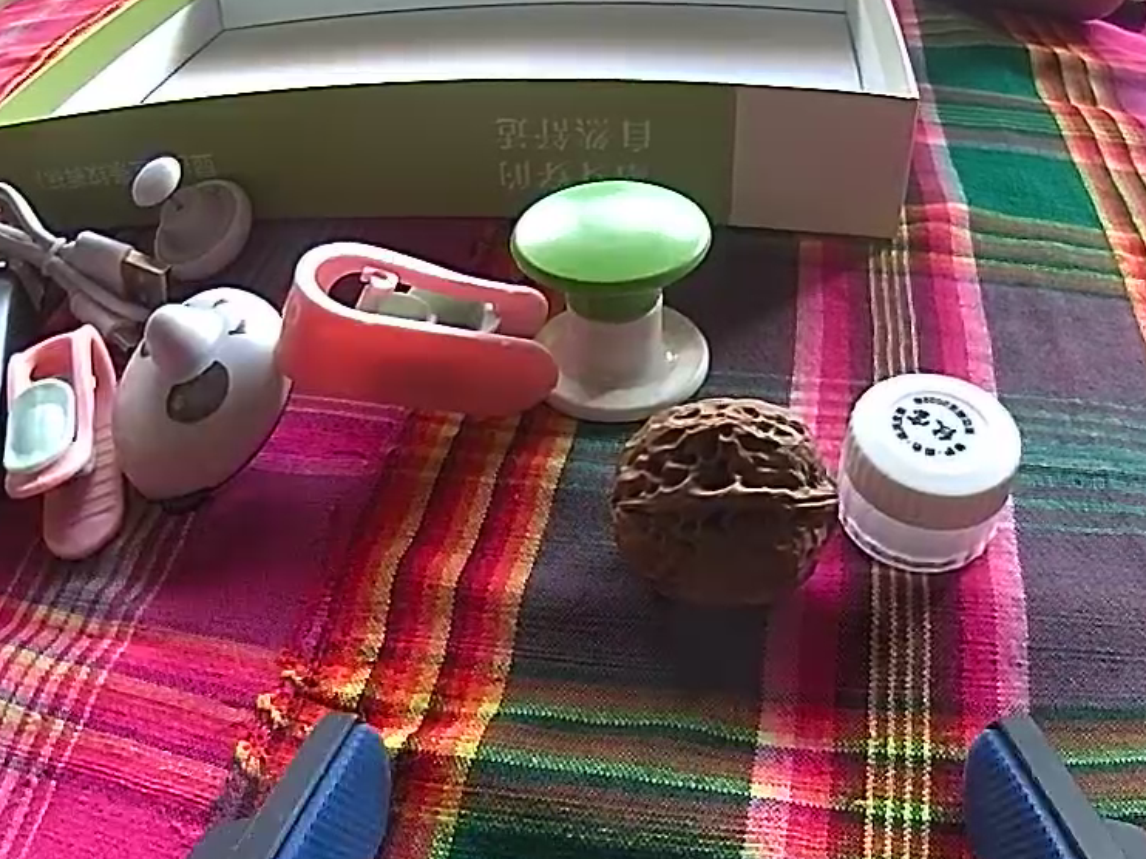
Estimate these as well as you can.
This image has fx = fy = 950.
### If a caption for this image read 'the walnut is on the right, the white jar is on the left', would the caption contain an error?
Yes.

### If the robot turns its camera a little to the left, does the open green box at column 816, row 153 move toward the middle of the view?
No.

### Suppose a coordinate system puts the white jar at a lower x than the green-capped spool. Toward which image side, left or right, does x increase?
Left.

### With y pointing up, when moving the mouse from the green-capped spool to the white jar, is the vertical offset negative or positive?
Negative.

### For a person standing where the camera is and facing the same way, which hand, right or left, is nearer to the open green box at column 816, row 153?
Right.

